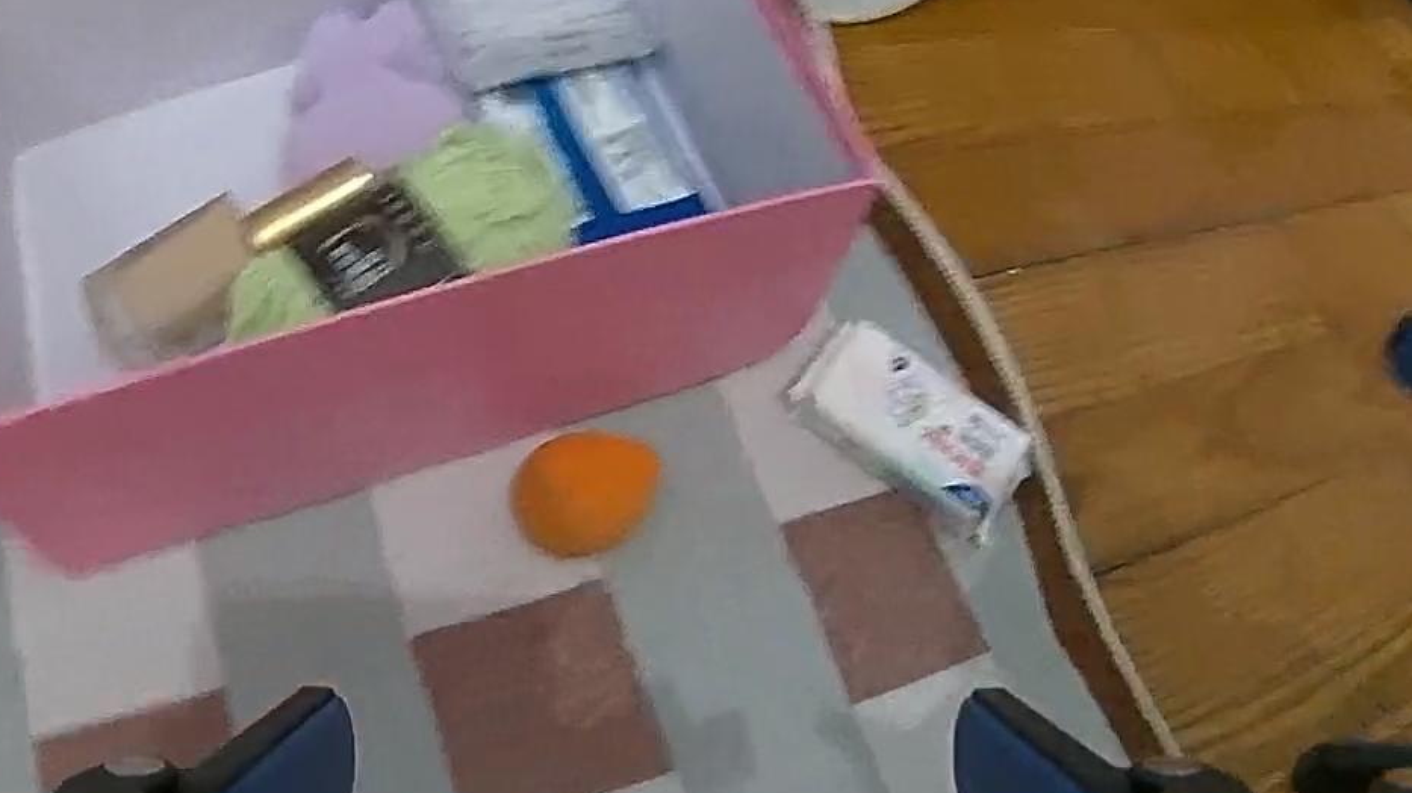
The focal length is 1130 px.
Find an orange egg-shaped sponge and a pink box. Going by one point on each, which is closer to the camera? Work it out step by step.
Orange egg-shaped sponge: at (584, 488), depth ≈ 34.9 cm
Pink box: at (105, 71), depth ≈ 40.0 cm
Comparison: 34.9 < 40.0
Closer: orange egg-shaped sponge
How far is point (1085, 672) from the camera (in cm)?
37.7
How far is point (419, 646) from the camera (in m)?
0.353
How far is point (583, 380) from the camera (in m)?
0.363
